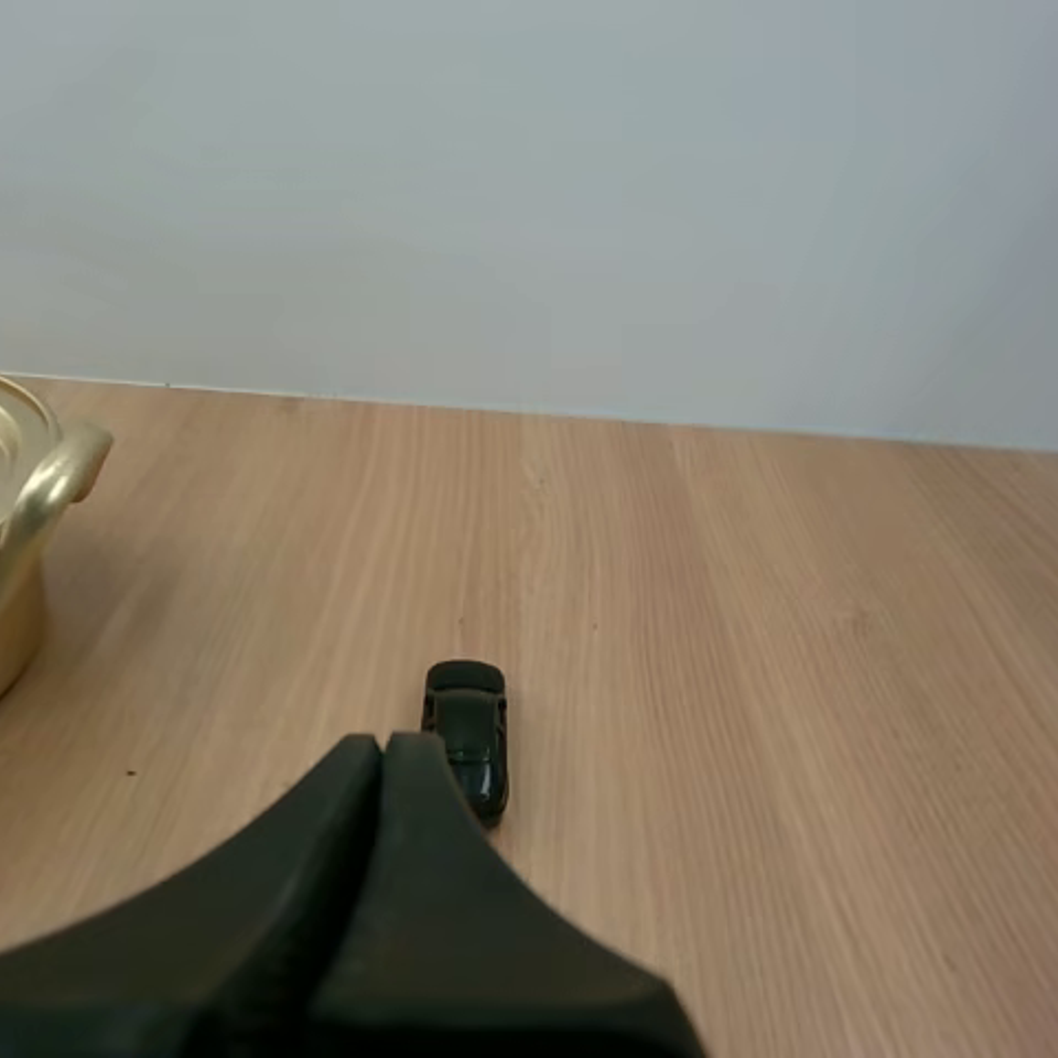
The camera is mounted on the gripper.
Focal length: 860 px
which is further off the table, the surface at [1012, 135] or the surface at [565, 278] the surface at [1012, 135]
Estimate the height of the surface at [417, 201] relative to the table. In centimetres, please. 11.1 centimeters
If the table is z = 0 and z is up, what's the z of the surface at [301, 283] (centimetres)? 6.4 centimeters
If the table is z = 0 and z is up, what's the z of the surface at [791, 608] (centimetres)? 0.0 centimeters
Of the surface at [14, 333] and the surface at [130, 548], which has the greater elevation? the surface at [14, 333]
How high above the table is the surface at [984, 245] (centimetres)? 11.3 centimeters
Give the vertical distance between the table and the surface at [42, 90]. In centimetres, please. 14.8 centimeters
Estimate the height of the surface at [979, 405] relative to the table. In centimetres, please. 2.6 centimeters
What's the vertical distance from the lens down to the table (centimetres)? 22.1 centimeters
